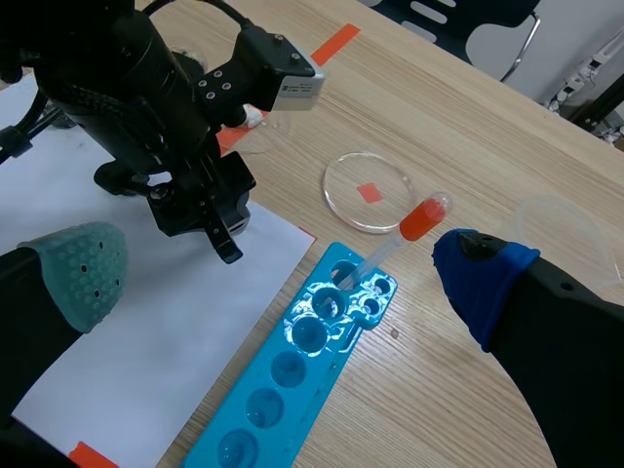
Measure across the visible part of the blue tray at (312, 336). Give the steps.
True span ~ 5.5 cm
Opposite edges: (258, 352), (326, 398)
Span in pixels = sqrt((326 - 258)**2 + (398 - 352)**2) = 82 px
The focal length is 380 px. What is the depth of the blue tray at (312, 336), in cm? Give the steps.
Depth = focal length * true span / span in pixels = 380 * 5.5 / 82 = 25.5 cm
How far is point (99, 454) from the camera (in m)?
0.220
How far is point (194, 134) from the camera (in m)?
0.198
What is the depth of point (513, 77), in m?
1.739
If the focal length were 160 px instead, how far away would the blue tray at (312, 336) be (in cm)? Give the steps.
Depth = focal length * true span / span in pixels = 160 * 5.5 / 82 = 10.7 cm
